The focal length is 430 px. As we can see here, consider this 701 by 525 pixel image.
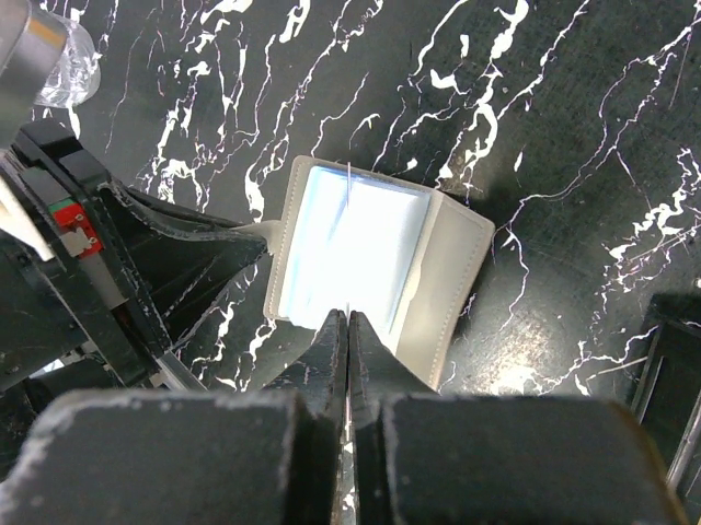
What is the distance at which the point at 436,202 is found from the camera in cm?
23.7

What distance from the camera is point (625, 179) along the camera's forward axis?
205mm

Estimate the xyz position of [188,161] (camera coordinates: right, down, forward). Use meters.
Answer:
(-0.131, -0.083, 0.336)

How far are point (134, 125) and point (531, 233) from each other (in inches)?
12.82

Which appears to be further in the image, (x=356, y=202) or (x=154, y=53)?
(x=154, y=53)

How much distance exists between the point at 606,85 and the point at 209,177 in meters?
0.264

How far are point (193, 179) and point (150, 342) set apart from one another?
18.5 centimetres

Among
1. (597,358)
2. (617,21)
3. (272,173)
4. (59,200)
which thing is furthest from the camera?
(272,173)

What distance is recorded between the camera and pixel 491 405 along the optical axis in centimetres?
3.4

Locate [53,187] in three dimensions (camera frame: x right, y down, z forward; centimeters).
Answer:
(-9.6, -2.5, 13.5)

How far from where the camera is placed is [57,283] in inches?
5.41

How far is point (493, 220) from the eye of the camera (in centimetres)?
23.7

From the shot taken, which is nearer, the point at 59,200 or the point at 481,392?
the point at 59,200

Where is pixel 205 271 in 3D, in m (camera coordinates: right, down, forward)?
(-0.074, 0.002, 0.212)

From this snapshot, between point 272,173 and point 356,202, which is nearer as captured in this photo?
point 356,202

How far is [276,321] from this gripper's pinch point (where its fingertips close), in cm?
18.3

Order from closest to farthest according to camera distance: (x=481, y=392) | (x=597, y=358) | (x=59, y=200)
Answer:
(x=59, y=200)
(x=597, y=358)
(x=481, y=392)

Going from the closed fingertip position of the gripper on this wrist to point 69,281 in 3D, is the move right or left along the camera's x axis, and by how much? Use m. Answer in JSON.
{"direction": "left", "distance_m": 0.092}

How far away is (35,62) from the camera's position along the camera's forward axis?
0.112 meters

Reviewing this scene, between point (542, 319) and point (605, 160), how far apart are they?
0.287 feet

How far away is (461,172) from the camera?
241mm

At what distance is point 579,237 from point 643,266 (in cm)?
3.2

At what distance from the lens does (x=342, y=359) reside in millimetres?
100

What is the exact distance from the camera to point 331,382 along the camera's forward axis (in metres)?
0.086

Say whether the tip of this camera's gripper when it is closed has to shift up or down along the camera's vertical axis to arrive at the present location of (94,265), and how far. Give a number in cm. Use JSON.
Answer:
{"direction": "up", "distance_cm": 2.0}

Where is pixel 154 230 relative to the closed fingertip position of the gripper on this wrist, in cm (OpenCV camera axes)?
(-7.8, -3.4, 2.2)
